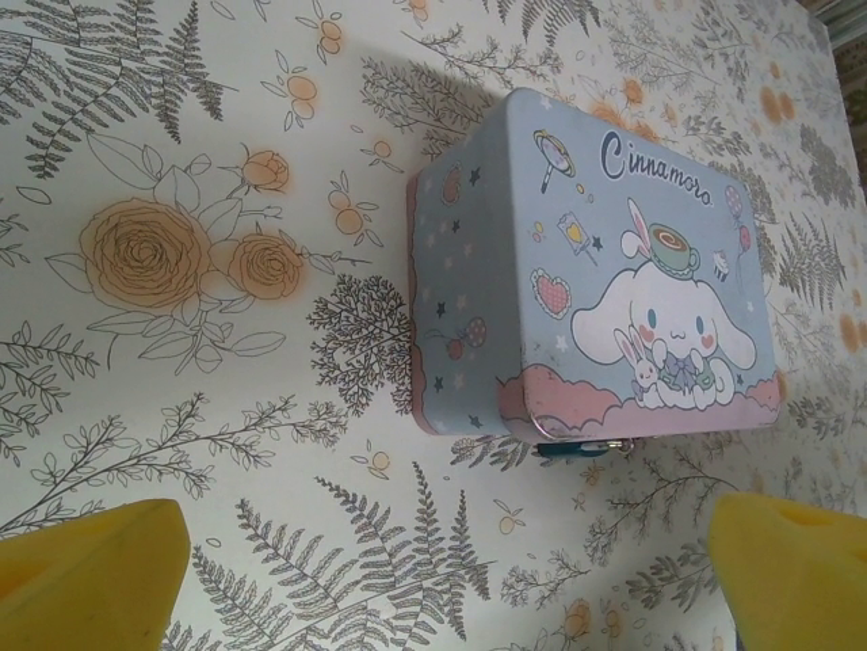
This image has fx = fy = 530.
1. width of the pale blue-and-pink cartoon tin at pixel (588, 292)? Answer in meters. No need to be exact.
0.13 meters
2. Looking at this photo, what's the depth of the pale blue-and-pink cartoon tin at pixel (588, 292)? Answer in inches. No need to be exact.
8 inches
